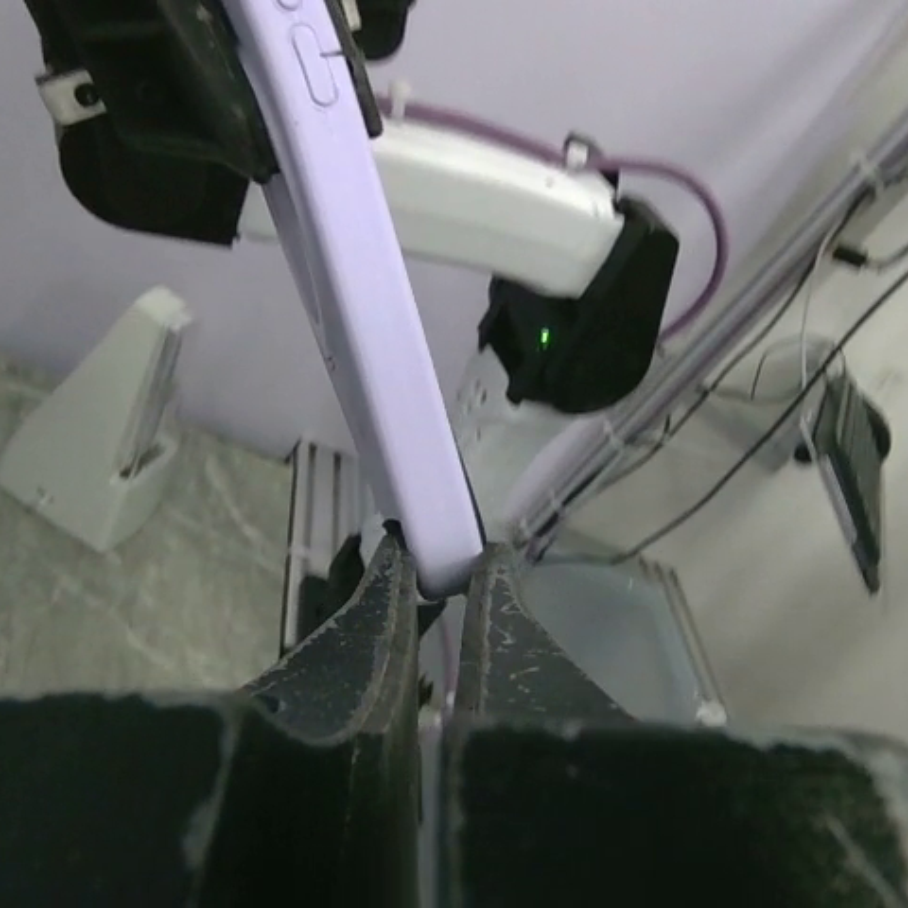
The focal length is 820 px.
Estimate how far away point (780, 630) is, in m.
1.525
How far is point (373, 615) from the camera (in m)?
0.103
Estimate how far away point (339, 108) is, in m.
0.138
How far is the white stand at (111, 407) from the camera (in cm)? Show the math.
Real size ≈ 10.6 cm
Edge pixels: (69, 376), (174, 455)
Apparent size = √((174 − 69)² + (455 − 376)²) = 131 px
Distance from the camera = focal length × real size ÷ apparent size = 820 × 10.6 ÷ 131 = 66.4 cm
